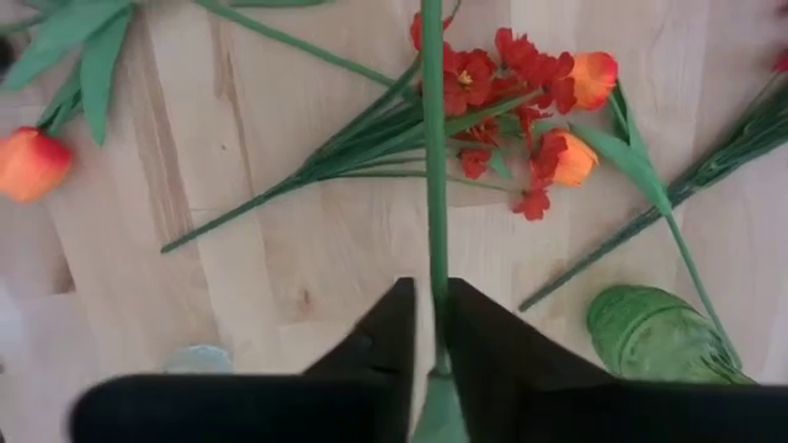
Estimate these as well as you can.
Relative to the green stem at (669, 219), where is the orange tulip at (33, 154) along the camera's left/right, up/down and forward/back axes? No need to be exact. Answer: 43 centimetres left, 4 centimetres up, 6 centimetres back
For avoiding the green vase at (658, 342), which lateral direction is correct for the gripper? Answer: left
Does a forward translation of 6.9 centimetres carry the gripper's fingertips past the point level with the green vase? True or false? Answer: false
